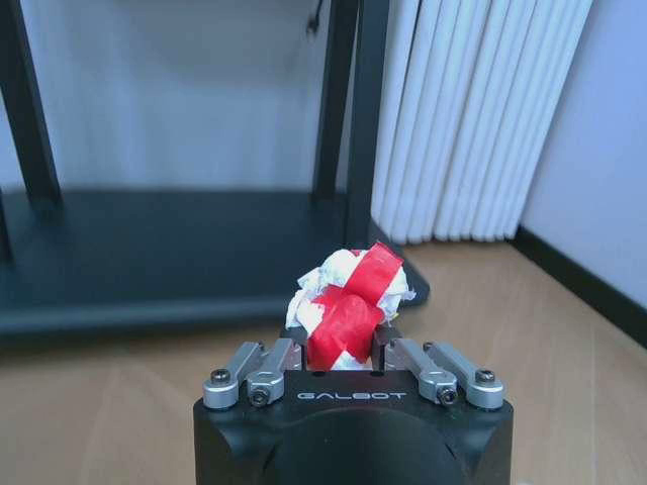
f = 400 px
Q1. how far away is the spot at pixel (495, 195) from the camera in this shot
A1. Around 86.6 cm.

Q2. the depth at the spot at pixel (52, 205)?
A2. Around 66.0 cm.

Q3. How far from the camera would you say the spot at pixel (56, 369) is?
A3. Around 48.5 cm.

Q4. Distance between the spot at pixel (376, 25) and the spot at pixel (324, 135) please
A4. Around 25.9 cm.

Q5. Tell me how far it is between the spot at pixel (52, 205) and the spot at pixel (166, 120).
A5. Around 26.2 cm.

